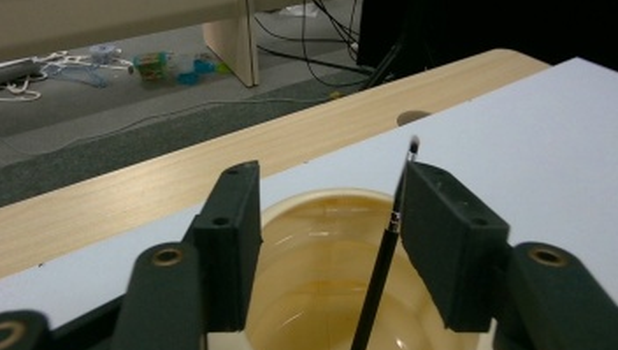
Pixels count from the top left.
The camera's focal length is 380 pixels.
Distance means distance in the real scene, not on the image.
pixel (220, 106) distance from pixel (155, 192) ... 1.43 m
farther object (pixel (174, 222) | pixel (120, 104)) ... pixel (120, 104)
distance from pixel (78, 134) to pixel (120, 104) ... 0.24 m
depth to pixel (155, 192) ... 0.32 m
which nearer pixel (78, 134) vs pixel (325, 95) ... pixel (78, 134)
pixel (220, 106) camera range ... 1.69 m
